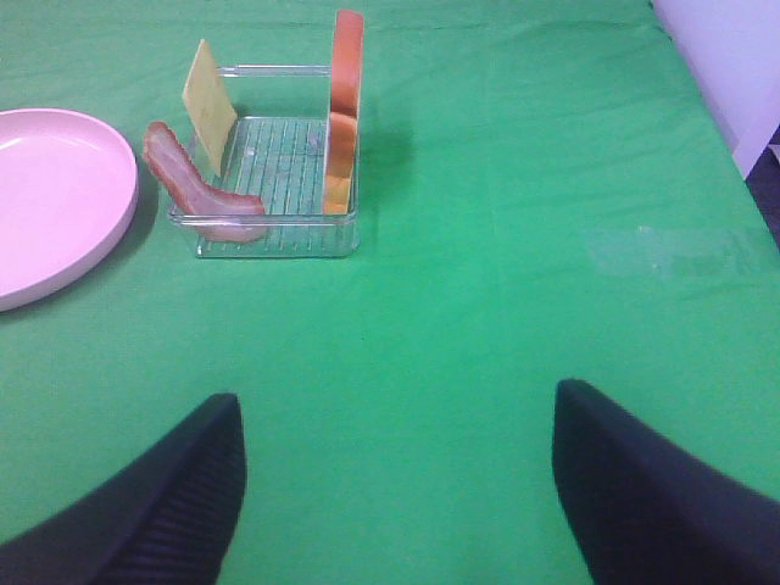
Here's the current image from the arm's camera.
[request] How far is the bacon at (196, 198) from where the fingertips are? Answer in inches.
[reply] around 14.4 inches
